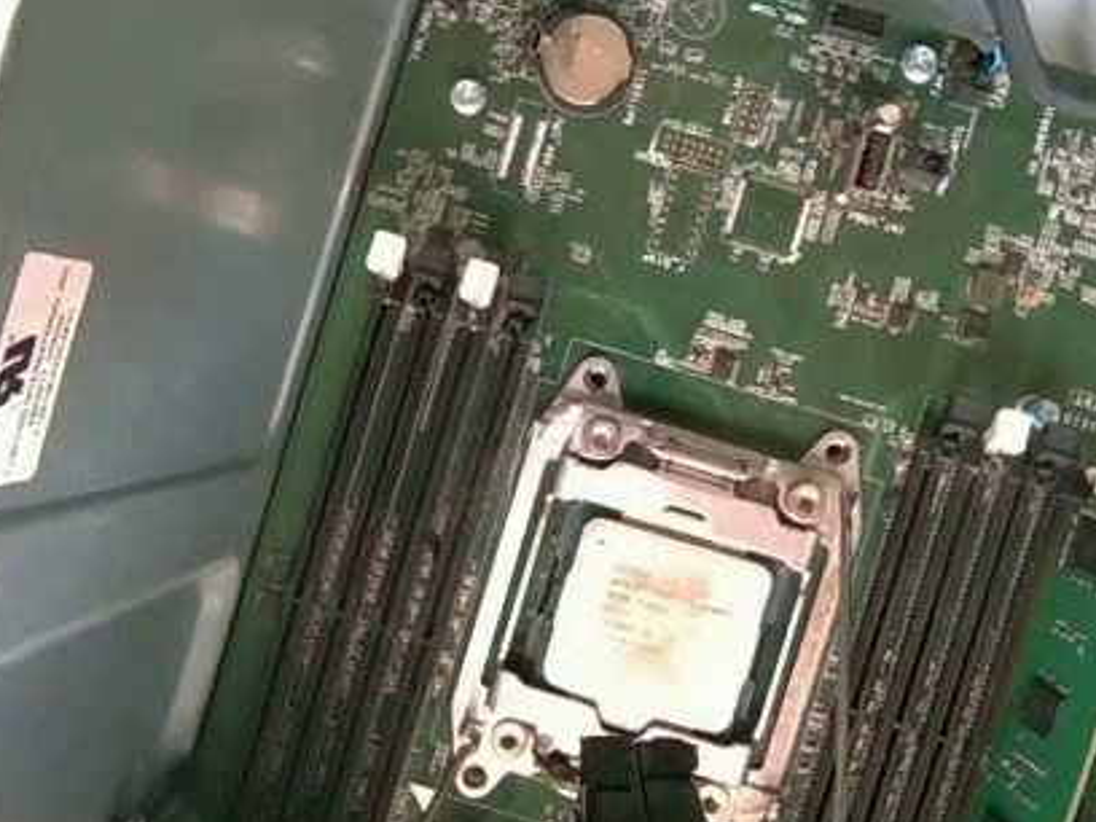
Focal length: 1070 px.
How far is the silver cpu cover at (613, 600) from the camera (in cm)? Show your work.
Physical size ≈ 7.7 cm
Edges: (490, 564), (822, 663)
Size in the image = √((822 − 490)² + (663 − 564)²) = 346 px
Depth = focal length × physical size ÷ size in the image = 1070 × 7.7 ÷ 346 = 23.8 cm
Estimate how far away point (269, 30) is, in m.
0.17
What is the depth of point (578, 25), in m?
0.23
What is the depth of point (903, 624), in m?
0.23
